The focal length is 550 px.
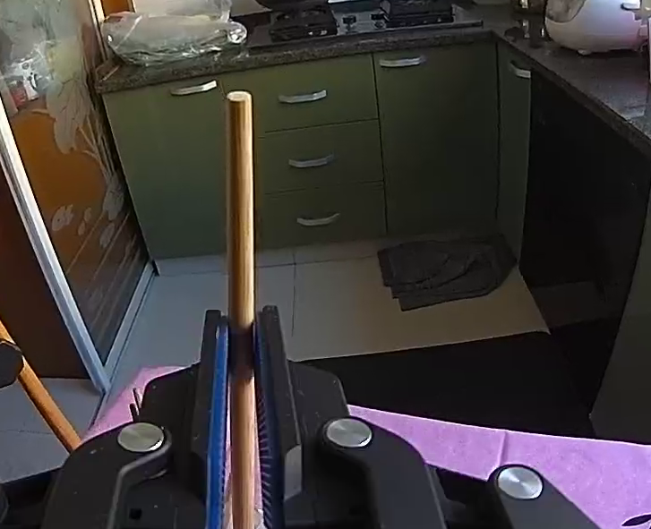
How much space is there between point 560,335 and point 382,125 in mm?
836

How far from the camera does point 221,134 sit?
1698 mm

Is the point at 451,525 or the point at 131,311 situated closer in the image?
the point at 451,525

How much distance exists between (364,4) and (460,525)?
2005 millimetres

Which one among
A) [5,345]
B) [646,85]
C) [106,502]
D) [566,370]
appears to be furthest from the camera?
[566,370]

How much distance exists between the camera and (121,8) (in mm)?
1816

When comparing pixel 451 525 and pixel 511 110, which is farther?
pixel 511 110

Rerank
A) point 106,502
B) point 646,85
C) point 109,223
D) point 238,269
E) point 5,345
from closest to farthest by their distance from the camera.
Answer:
point 106,502 < point 238,269 < point 5,345 < point 646,85 < point 109,223

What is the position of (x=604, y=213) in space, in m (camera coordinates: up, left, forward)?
(0.089, -0.597, 1.062)

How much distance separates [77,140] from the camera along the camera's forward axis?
1.48m

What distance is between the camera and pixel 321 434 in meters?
0.08

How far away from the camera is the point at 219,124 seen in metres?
1.68

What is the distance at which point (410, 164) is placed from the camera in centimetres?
178.7

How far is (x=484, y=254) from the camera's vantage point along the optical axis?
1900 mm

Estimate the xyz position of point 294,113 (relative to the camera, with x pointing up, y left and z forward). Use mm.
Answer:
(467, 92, 1666)

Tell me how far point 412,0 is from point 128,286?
1401mm

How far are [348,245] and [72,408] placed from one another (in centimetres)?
112.7

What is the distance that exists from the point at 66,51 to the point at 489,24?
1.31m

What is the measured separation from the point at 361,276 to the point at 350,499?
6.134 ft

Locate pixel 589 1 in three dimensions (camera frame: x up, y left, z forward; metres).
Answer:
(0.598, -0.667, 1.116)

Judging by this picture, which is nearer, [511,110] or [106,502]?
[106,502]

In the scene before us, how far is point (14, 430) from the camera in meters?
1.42

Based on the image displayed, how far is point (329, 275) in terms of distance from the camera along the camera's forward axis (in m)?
1.97
